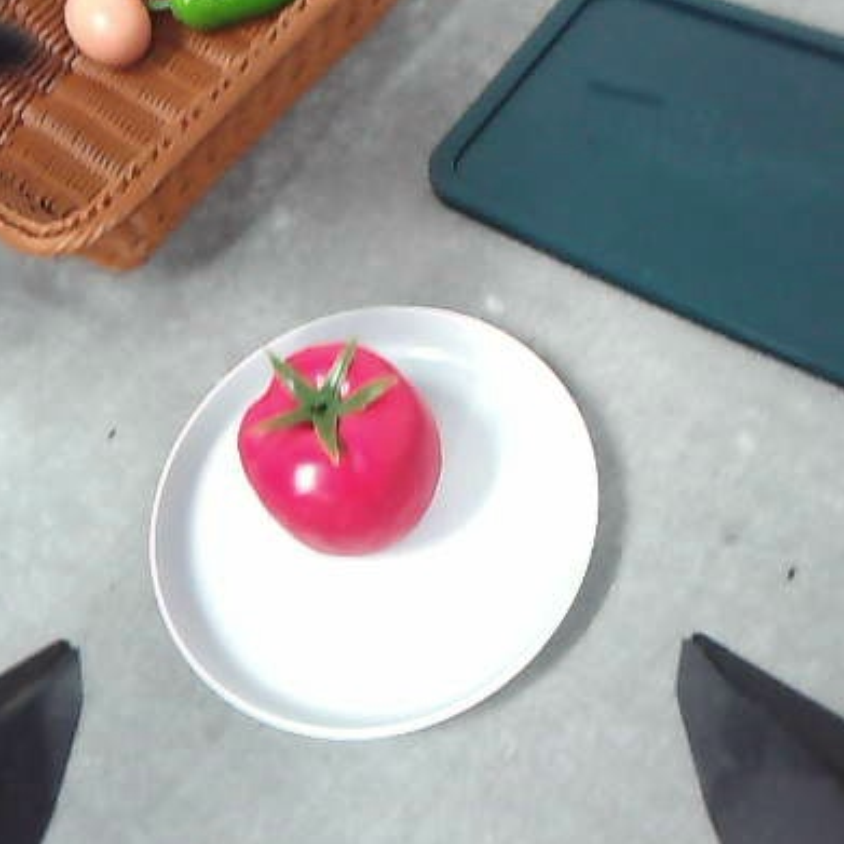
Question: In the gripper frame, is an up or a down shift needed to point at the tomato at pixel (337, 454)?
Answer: Down.

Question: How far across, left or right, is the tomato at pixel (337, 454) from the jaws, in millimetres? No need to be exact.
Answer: Left 16 mm.

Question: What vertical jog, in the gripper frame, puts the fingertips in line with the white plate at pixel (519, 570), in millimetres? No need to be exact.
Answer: Down 115 mm.

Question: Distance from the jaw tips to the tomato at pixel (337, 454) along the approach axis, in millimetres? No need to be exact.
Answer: 226 mm.

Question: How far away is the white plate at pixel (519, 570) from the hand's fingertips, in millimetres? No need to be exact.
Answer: 263 mm.

